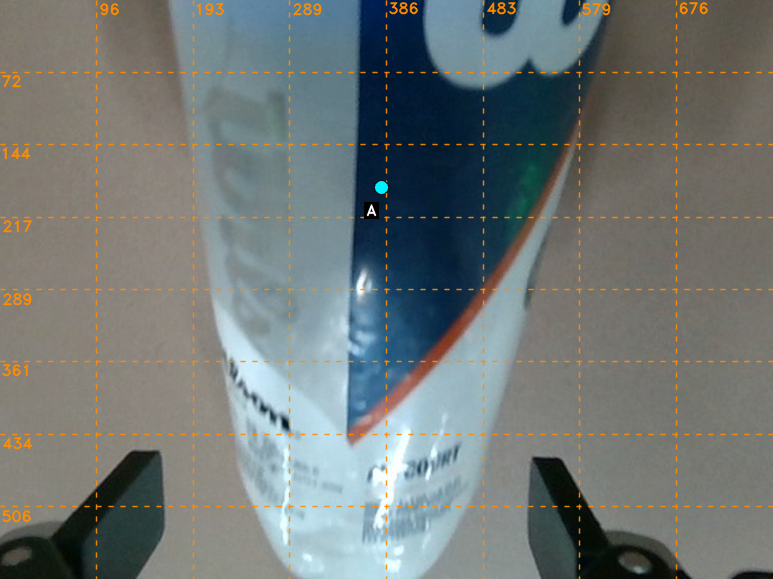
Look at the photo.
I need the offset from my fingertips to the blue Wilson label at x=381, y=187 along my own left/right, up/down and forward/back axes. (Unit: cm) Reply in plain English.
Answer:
To get to the blue Wilson label at x=381, y=187: 1.0 cm to the right, 7.9 cm up and 6.7 cm back.
